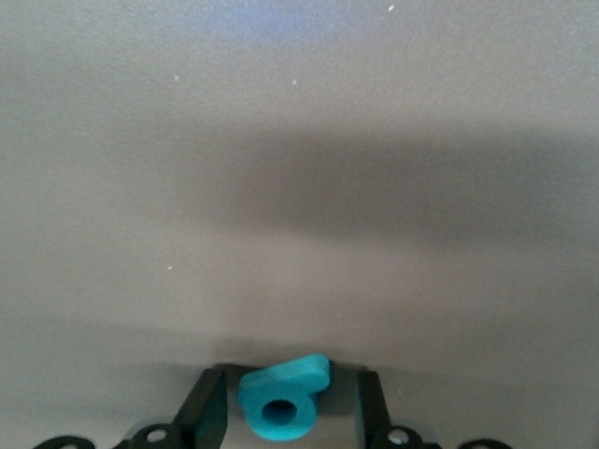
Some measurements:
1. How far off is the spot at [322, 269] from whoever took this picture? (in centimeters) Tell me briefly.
The camera sees the spot at [322, 269] at a depth of 14.6 cm.
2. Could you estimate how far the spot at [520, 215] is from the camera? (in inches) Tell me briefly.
The range from the camera to the spot at [520, 215] is 5.4 in.
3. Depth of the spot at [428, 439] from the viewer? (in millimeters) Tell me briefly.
The spot at [428, 439] is at a depth of 166 mm.
